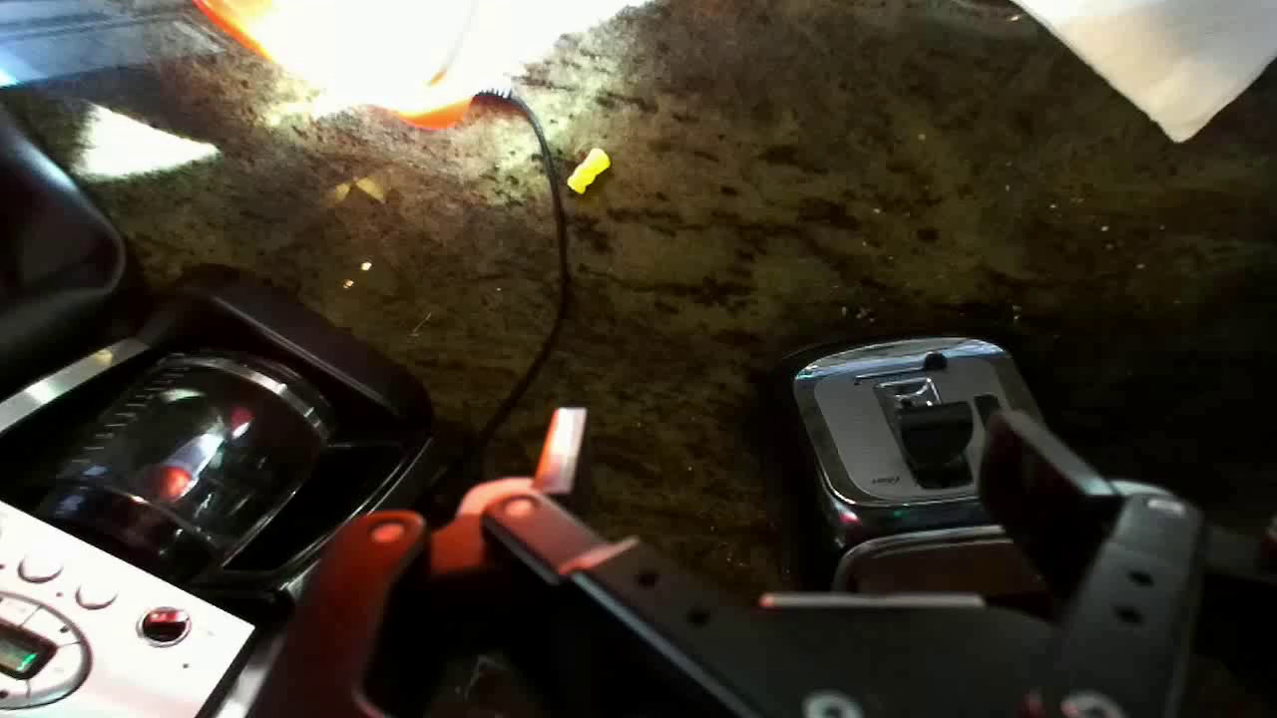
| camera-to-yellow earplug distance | 46 cm |
